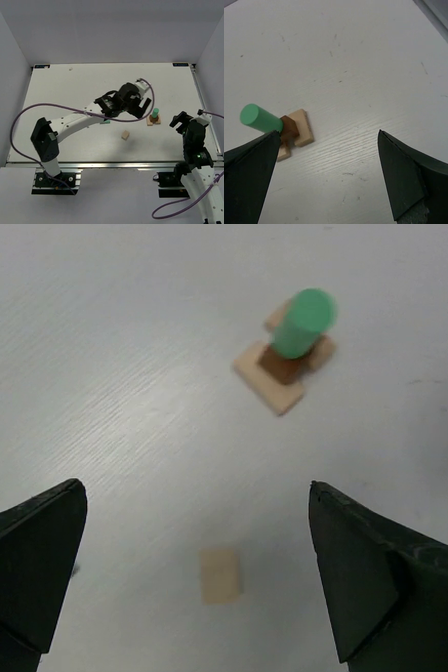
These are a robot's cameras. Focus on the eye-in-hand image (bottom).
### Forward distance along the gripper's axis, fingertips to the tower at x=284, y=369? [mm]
Projected onto the approach axis, the distance from the fingertips to the tower at x=284, y=369 comes to 173 millimeters.

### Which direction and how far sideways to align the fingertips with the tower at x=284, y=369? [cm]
The left/right gap between the gripper fingers and the tower at x=284, y=369 measures 6.5 centimeters right.

